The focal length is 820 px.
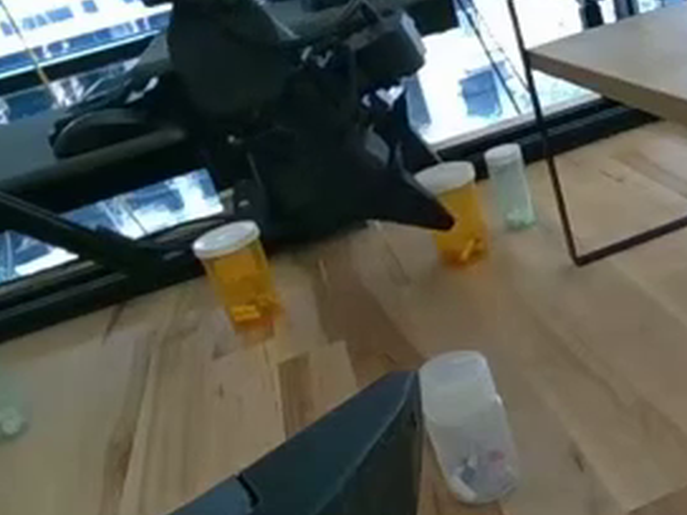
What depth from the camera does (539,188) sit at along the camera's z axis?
677mm

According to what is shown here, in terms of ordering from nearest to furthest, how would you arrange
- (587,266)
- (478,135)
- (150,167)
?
(587,266) → (478,135) → (150,167)

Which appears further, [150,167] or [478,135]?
[150,167]

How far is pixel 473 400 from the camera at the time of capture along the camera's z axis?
1.087 feet

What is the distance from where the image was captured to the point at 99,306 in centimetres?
75.0

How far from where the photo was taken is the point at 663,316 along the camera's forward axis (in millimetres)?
432

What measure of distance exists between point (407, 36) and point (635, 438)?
313 millimetres

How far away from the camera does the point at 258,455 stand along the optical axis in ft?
1.477

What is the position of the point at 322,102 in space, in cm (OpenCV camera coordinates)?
(-1.0, -9.8, 53.6)

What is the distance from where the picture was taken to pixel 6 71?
10.661ft

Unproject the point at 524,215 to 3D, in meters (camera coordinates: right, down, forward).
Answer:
(0.138, -0.032, 0.612)

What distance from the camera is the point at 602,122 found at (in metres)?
0.750

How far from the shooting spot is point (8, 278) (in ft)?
2.877

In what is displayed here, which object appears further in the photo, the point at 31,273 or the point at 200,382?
the point at 31,273

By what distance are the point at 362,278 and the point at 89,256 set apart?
24.2 centimetres

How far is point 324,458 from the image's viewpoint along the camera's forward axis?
0.262ft

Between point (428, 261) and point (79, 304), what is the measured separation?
1.018ft

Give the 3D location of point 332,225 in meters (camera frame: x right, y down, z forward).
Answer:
(-0.006, -0.027, 0.735)

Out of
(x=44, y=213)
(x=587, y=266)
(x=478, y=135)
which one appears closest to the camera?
(x=587, y=266)

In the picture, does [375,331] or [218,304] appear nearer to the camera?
[375,331]

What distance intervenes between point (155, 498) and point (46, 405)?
18.4 cm

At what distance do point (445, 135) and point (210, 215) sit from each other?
0.246m

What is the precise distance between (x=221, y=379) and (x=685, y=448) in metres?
0.310
